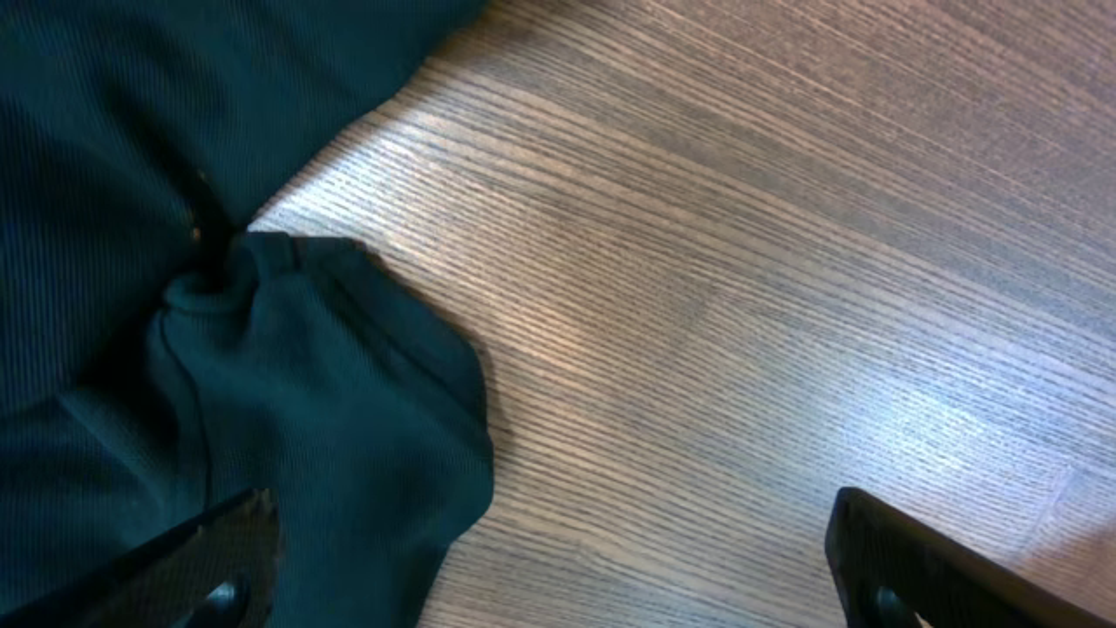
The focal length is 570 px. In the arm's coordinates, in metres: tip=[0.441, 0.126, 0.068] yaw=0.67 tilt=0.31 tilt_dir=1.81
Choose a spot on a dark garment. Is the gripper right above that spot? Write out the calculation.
Dark garment: pixel (227, 365)
Where the gripper would land: (524, 380)
Offset right in the picture ≈ -0.074 m
Offset up in the picture ≈ 0.013 m
Picture right, in the arm's axes = (cos(yaw), sin(yaw)) = (cos(0.67), sin(0.67)) = (0.784, 0.621)
Picture up, in the arm's axes = (-sin(yaw), cos(yaw)) = (-0.621, 0.784)
Move = offset right × picture right + offset up × picture up = -0.074 × (0.784, 0.621) + 0.013 × (-0.621, 0.784) = (-0.066, -0.036) m
Goal = tip + move = (0.441, 0.126) + (-0.066, -0.036) = (0.375, 0.090) m
Distance to move = √((-0.066)² + (-0.036)²) = 0.075 m
Lined up (within 0.02 m)? 0.075 ≥ 0.02, so no
